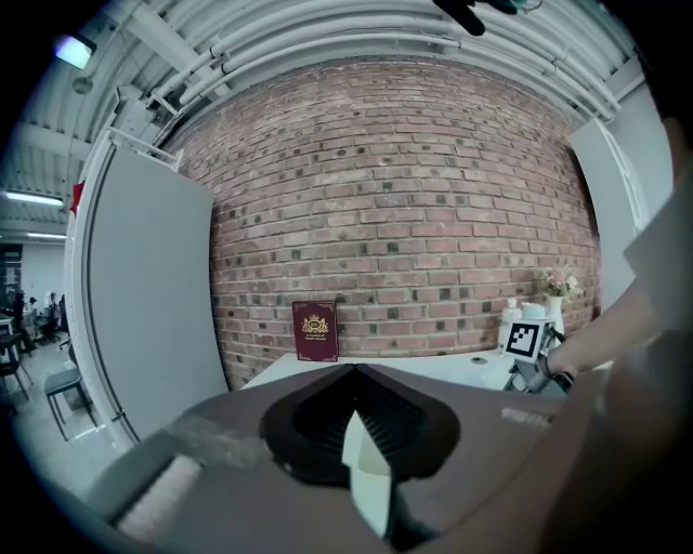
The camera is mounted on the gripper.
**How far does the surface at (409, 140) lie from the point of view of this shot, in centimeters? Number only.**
52.5

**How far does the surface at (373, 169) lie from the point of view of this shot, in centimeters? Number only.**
55.2

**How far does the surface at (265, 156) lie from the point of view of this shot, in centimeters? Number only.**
61.9

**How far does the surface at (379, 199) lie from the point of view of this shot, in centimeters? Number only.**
55.4

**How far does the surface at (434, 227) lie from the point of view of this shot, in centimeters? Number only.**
52.8

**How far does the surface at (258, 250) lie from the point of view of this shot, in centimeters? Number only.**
63.1

